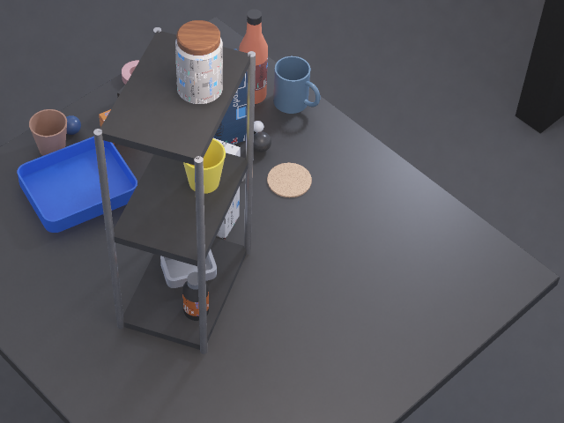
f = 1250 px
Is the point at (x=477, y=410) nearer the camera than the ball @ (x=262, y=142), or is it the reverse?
ball @ (x=262, y=142)
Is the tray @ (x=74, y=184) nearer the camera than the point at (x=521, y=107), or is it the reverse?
tray @ (x=74, y=184)
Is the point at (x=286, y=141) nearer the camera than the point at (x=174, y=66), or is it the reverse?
point at (x=174, y=66)
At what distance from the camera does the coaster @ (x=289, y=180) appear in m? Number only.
2.55
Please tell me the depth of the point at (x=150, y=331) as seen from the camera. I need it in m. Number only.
2.30
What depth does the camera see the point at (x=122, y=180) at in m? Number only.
2.54
